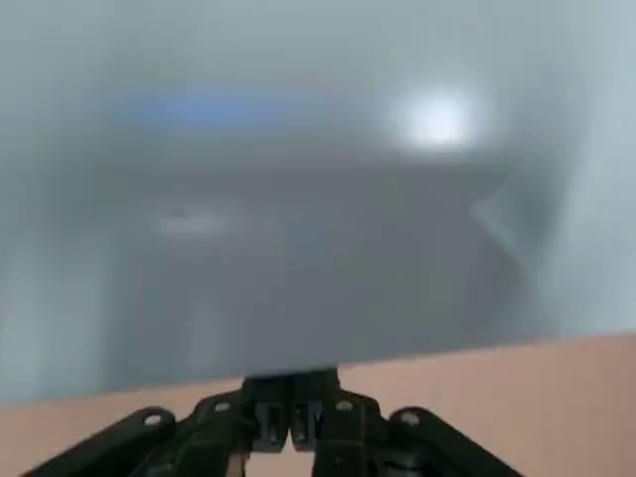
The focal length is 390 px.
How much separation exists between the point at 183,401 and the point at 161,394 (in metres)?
0.026

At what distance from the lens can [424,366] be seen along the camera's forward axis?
0.407 metres

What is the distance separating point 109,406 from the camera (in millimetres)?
430

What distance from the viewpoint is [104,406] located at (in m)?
0.430

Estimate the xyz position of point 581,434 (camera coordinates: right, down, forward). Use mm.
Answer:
(279, 206, 408)

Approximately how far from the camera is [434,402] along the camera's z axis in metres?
0.411

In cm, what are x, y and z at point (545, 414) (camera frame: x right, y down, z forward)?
(24.0, 18.4, 40.7)

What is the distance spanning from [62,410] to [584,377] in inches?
22.63

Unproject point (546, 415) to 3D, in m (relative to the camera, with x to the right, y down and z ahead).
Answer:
(0.241, 0.186, 0.408)

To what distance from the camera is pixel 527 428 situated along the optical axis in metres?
0.410

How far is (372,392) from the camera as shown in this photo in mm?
413

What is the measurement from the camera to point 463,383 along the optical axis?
16.03 inches

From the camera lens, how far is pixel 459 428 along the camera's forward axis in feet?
1.359

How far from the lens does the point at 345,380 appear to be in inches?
16.22
